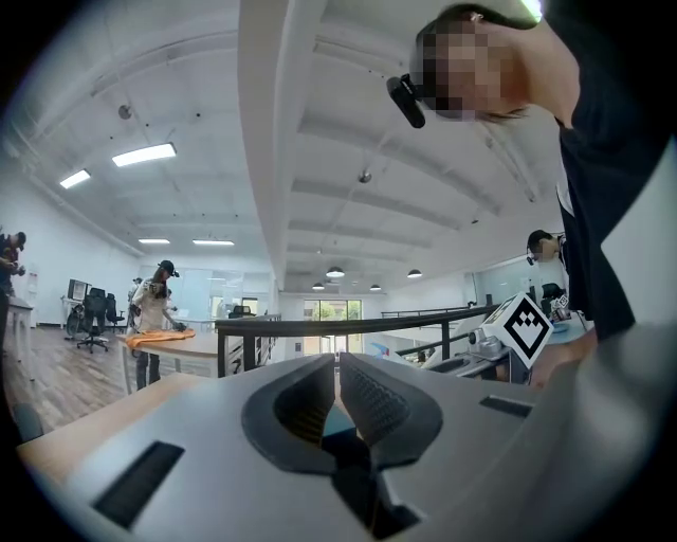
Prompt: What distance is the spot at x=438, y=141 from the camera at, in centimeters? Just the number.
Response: 202.6

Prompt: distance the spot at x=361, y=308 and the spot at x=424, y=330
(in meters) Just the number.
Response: 2.953

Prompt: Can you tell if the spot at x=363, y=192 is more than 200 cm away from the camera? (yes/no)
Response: yes

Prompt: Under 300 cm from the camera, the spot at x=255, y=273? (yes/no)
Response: no

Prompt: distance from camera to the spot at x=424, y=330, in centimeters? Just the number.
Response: 618.1

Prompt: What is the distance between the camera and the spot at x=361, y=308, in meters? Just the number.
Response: 6.739

